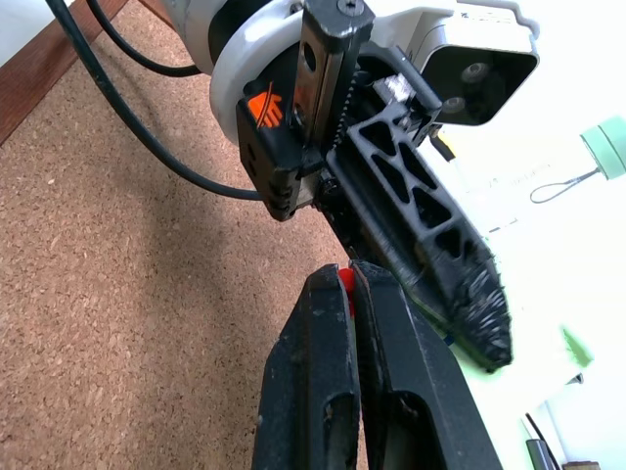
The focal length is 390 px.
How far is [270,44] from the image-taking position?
0.12 metres

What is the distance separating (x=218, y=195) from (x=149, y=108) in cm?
6.2

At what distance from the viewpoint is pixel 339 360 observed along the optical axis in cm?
6.3

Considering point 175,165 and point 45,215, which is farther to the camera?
point 175,165

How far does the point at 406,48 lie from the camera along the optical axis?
130 millimetres

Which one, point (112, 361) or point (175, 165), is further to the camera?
point (175, 165)

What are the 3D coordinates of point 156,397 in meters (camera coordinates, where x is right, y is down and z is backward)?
(-0.059, 0.062, -0.148)

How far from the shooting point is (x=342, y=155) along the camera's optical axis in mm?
111

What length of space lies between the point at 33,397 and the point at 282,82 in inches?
4.95

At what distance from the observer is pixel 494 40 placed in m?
0.12

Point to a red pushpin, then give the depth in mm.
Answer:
(346,279), 85 mm

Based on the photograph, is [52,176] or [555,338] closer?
[555,338]

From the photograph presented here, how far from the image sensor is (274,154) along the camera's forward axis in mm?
110

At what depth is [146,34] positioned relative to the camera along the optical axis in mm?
242

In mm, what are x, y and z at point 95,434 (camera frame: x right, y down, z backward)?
(-72, 66, -128)

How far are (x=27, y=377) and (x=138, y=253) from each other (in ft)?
0.20

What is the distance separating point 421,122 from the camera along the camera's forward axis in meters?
0.12
